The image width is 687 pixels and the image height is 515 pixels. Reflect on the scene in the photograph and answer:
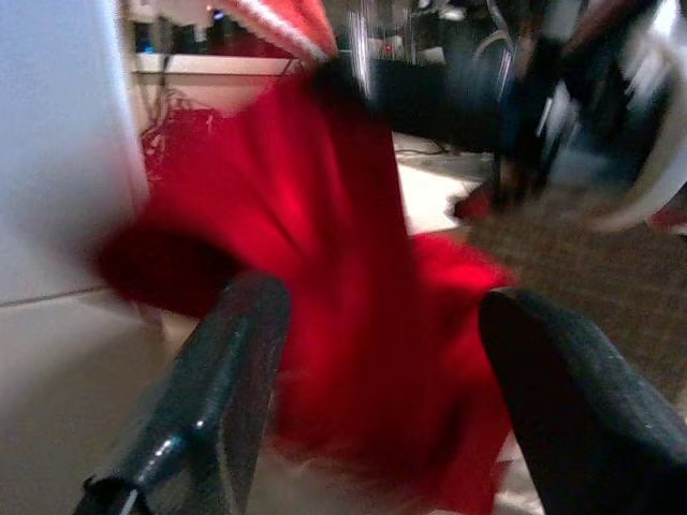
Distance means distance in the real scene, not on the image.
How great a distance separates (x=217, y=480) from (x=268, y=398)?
0.94 inches

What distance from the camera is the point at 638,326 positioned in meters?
0.48

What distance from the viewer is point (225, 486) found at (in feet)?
0.20

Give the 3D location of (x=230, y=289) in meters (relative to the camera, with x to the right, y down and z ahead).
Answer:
(-0.023, 0.006, 0.085)

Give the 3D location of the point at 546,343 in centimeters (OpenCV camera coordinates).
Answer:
(3.3, 1.4, 7.3)

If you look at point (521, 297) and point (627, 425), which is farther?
point (521, 297)

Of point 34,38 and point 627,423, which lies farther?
point 34,38

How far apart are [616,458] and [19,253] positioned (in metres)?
0.29

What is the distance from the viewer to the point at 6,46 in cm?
21.2

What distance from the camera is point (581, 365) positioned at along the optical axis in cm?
6.6

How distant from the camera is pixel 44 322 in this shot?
261 mm

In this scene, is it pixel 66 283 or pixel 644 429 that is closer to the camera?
pixel 644 429

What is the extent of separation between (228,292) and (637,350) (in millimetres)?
537

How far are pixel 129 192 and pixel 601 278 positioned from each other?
0.50 m

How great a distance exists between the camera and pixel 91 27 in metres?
0.23

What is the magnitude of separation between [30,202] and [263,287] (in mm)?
221

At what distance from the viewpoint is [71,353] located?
10.86 inches

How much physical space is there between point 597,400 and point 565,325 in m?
0.02

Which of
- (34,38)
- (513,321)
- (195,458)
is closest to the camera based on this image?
(195,458)

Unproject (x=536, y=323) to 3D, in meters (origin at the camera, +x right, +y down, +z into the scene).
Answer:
(0.034, 0.012, 0.078)

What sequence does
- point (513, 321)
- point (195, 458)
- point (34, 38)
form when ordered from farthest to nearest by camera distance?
point (34, 38), point (513, 321), point (195, 458)

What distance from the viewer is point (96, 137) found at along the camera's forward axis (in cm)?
24.4

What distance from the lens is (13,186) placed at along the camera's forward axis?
23.0 centimetres
